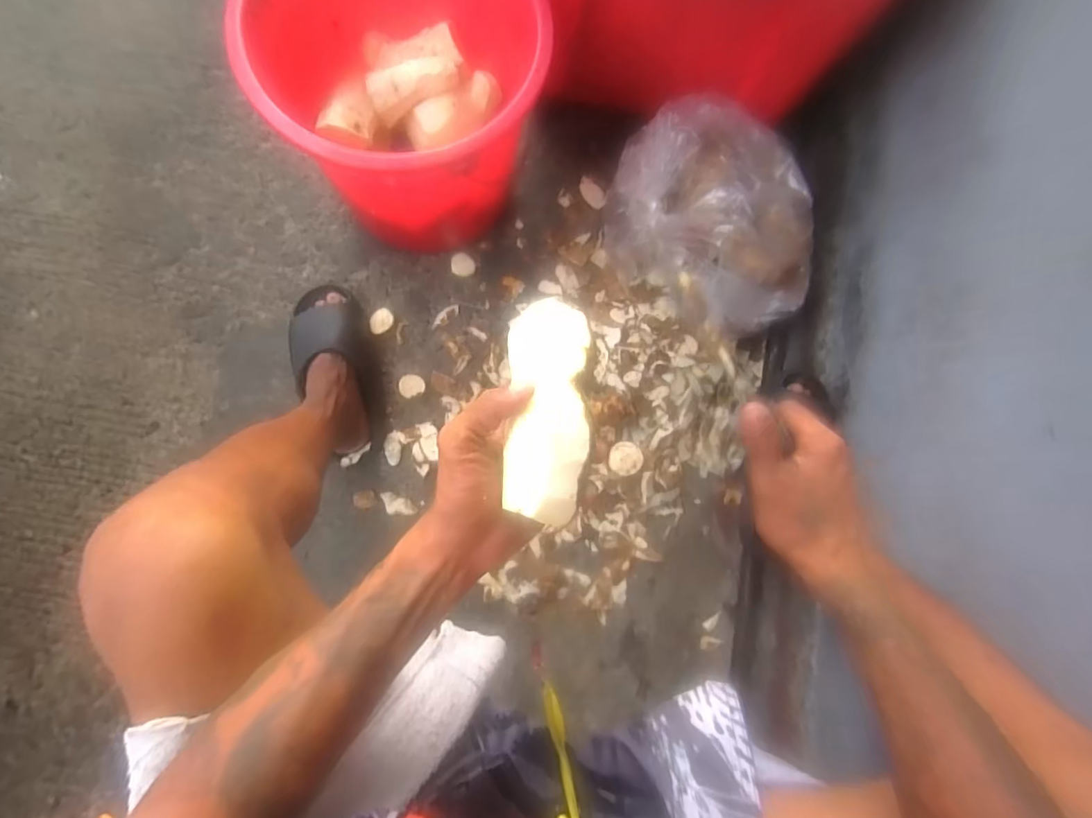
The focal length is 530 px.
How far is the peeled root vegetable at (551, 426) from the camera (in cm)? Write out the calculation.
Edges: (552, 296), (543, 526)
Physical span ~ 14.7 cm
Apparent span = sqrt((552 - 543)**2 + (526 - 296)**2) = 230 px
Depth = focal length * physical span / apparent span = 530 * 14.7 / 230 = 33.9 cm
